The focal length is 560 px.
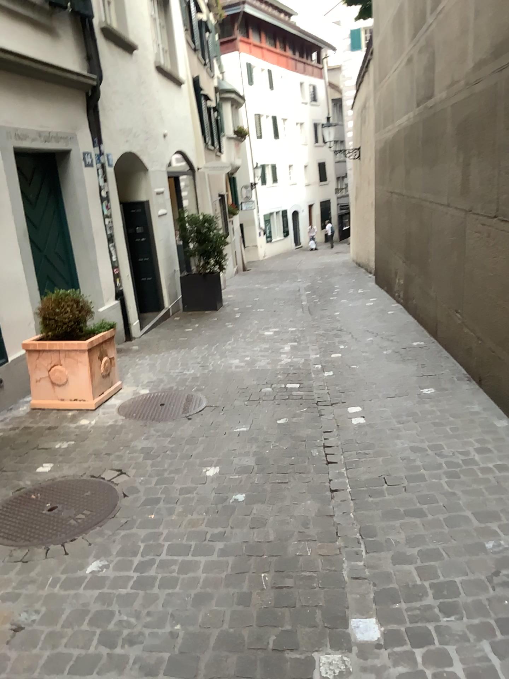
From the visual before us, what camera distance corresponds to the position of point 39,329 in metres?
4.58

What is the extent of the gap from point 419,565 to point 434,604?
23cm

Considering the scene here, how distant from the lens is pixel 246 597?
2191mm

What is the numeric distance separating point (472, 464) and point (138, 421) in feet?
7.62

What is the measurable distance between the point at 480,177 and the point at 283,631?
3230 millimetres

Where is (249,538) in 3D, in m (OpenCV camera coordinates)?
(-0.03, 0.92, 2.58)

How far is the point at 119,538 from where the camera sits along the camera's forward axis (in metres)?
2.65

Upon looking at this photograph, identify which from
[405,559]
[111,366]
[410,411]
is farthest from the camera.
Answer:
[111,366]

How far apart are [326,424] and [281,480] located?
2.73 ft

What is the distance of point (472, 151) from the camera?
13.3 feet

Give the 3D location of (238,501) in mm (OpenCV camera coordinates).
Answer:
(-87, 844, 2908)

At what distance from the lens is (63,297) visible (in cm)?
452

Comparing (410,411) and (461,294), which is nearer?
(410,411)

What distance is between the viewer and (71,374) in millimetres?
4492

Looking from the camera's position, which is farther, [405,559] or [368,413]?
[368,413]

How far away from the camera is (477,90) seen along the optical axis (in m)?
3.84

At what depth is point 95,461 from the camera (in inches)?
139

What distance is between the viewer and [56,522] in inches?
112

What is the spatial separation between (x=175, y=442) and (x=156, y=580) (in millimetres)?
1438

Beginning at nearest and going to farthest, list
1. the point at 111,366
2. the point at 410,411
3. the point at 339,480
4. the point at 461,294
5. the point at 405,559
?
1. the point at 405,559
2. the point at 339,480
3. the point at 410,411
4. the point at 461,294
5. the point at 111,366

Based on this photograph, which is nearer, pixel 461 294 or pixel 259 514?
pixel 259 514

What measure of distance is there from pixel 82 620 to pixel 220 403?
241 cm

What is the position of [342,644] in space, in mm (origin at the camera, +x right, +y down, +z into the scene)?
(295, 1045, 1922)
